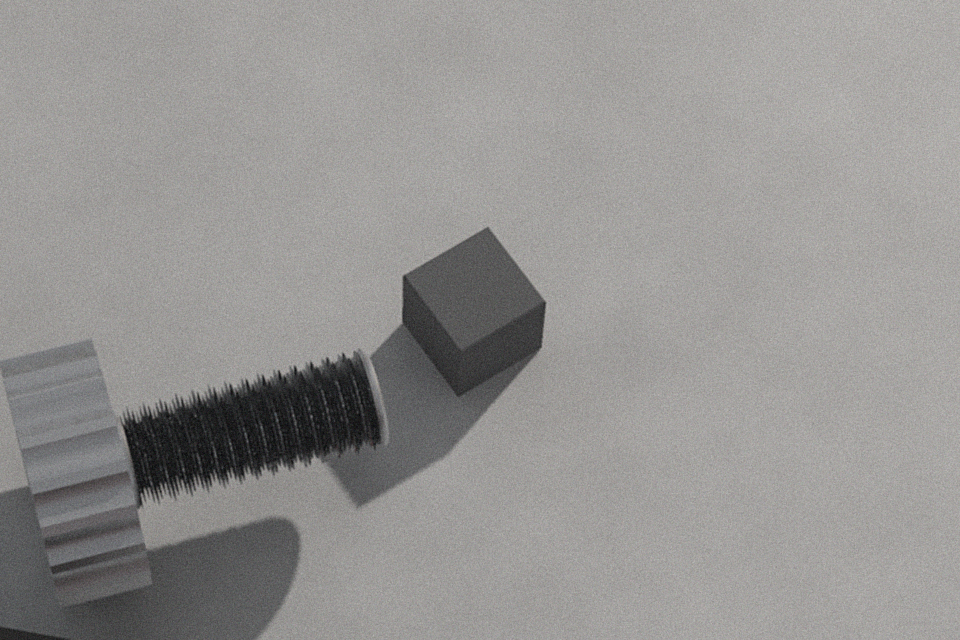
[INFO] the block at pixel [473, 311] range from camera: 61.2 centimetres
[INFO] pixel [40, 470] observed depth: 56.6 centimetres
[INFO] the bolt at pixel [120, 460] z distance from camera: 56.7 centimetres
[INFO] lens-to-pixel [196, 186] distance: 64.6 centimetres
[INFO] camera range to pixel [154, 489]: 59.0 centimetres
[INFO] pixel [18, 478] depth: 61.5 centimetres
